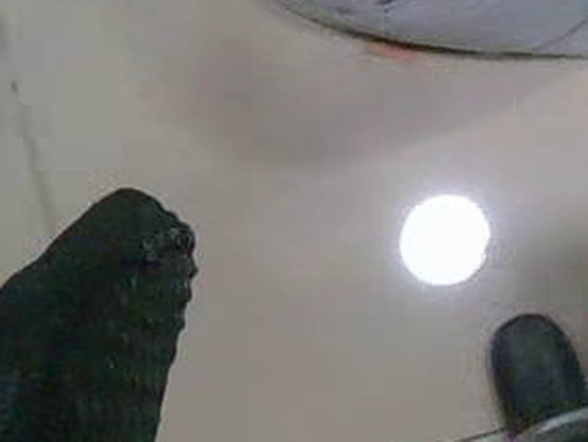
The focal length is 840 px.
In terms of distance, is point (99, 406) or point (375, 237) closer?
point (99, 406)

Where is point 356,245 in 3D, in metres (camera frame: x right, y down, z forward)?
(0.051, 0.020, 0.675)

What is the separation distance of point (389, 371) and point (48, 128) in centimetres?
38.3

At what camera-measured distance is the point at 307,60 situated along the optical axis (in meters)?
0.686

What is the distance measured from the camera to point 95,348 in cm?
7.8

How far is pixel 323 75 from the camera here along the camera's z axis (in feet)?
2.233

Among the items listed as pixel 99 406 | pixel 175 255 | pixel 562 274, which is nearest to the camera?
pixel 99 406

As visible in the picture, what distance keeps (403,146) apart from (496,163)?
0.244 ft

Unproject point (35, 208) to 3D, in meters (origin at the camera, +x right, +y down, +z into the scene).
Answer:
(-0.231, -0.012, 0.792)

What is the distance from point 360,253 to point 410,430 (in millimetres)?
142

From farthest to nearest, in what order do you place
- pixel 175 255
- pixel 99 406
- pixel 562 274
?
pixel 562 274 > pixel 175 255 > pixel 99 406

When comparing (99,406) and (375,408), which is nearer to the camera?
(99,406)

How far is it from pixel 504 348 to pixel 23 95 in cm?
49.4

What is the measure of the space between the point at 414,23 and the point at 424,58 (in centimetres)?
3.8

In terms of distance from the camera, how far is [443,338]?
65.1 centimetres

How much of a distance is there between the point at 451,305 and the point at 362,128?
0.514 ft

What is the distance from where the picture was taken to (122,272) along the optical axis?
3.43 inches

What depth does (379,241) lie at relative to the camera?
0.669 metres

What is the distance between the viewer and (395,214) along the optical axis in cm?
66.4

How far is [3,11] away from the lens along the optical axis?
2.678 feet

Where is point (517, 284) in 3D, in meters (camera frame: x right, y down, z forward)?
(0.172, 0.050, 0.636)

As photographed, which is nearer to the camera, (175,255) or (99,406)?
(99,406)

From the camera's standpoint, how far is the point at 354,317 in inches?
26.47
